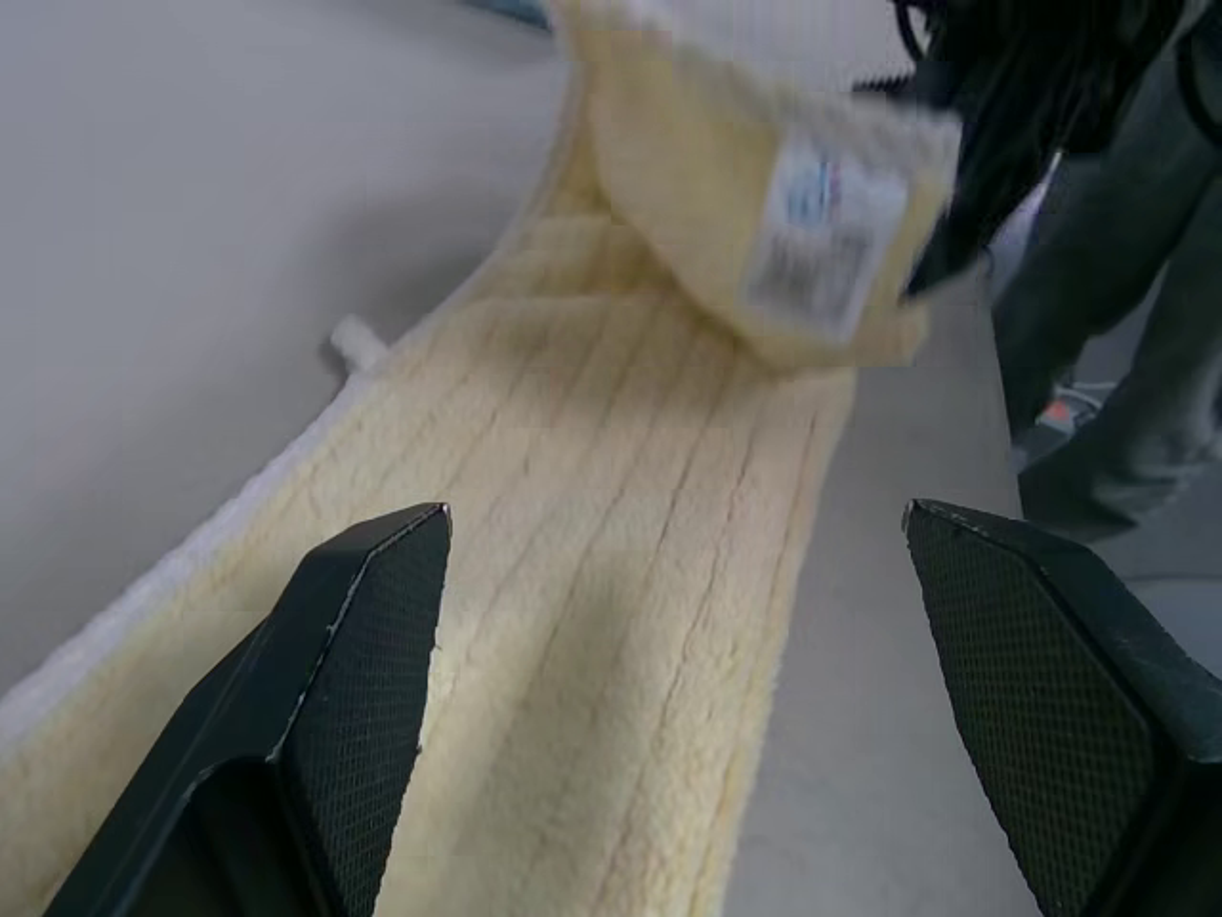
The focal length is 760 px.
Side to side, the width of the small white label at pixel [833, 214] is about 1.0 inches.
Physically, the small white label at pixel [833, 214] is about 1.4 inches in length.
